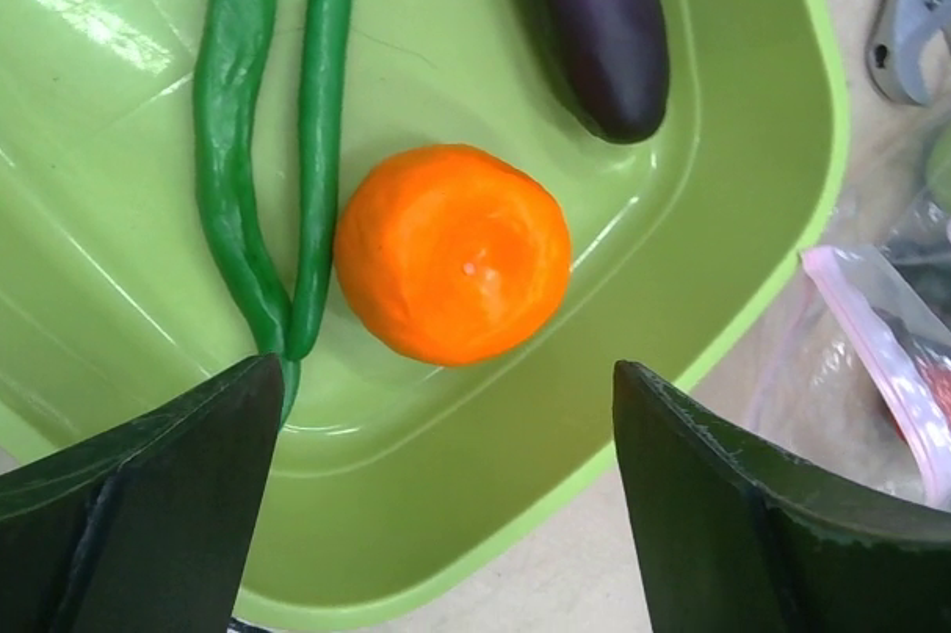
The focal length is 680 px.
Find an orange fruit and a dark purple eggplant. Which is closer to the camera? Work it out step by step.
Orange fruit: pixel (451, 253), depth ≈ 21.4 cm
Dark purple eggplant: pixel (597, 8), depth ≈ 24.0 cm
Compare the depths: 21.4 < 24.0
Closer to the camera: orange fruit
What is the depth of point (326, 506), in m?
0.242
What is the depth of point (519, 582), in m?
0.324
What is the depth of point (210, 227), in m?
0.232
